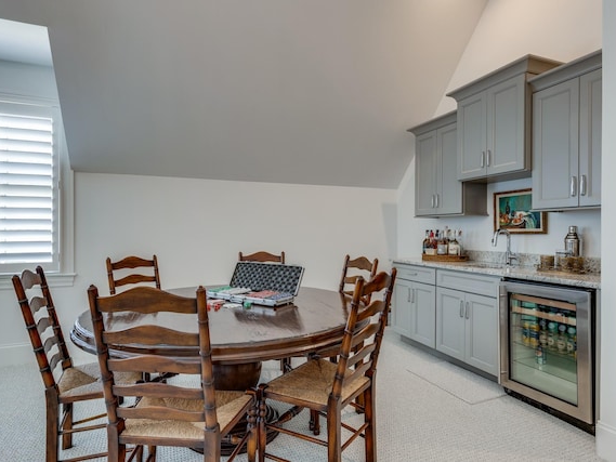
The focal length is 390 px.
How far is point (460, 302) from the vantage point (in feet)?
10.7

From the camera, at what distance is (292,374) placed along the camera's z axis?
1934 mm

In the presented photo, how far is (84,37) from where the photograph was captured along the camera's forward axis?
258 cm

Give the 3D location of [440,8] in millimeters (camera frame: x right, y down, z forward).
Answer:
(1166, -1973, 3482)

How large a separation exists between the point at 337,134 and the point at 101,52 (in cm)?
216

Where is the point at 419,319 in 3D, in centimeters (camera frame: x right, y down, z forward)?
(106, 85, 375)

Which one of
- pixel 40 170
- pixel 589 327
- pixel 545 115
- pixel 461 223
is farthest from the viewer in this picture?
pixel 461 223

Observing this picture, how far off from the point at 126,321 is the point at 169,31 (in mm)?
2056

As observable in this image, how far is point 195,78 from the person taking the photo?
306cm

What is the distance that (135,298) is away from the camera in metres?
1.27

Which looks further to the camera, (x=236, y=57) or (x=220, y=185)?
(x=220, y=185)

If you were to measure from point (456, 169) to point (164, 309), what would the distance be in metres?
3.10

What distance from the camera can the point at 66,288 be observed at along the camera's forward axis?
11.1ft

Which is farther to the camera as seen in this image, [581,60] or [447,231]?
[447,231]

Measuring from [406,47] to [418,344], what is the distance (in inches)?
111

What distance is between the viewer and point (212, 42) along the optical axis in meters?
2.89

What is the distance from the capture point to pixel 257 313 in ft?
6.62

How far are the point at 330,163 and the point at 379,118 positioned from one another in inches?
26.6

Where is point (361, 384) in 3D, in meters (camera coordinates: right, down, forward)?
(0.25, 0.73, 1.87)

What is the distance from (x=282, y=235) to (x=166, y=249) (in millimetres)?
1201

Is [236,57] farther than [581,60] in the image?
Yes

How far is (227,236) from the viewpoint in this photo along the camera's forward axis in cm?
396

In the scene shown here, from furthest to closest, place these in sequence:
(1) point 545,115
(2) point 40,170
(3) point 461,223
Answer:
(3) point 461,223
(2) point 40,170
(1) point 545,115
